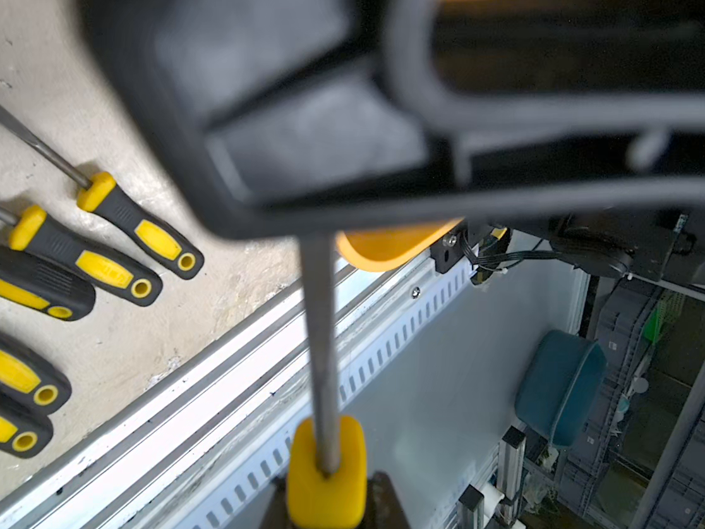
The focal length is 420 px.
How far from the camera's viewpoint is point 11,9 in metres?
0.13

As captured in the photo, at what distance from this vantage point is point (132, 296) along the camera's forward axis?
0.17m

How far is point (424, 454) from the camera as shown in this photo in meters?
0.47

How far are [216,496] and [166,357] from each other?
4.14 inches

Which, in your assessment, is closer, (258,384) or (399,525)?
(399,525)

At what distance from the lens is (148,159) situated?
0.17 metres

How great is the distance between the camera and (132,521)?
0.752ft

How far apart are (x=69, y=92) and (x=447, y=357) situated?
1.203 ft

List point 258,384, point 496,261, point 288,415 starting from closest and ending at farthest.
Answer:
point 258,384
point 288,415
point 496,261

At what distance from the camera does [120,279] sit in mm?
169

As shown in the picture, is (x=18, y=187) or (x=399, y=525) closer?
(x=399, y=525)

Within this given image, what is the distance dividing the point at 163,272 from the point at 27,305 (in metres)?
0.05

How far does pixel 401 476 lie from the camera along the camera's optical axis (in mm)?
445

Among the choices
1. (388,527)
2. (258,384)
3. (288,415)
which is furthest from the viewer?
(288,415)

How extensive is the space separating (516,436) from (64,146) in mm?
685

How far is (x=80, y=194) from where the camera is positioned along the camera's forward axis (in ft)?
0.51

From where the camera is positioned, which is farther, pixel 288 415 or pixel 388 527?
pixel 288 415

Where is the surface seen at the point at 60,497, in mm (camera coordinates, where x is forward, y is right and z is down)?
(198, -138, 103)

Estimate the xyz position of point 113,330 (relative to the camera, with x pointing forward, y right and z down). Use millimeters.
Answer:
(188, -108, 28)

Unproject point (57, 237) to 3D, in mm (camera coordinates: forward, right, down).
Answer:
(151, -108, -9)

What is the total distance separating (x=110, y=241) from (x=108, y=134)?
0.04 m

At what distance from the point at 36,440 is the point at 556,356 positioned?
1.958 feet

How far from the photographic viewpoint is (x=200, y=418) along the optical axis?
0.24 metres
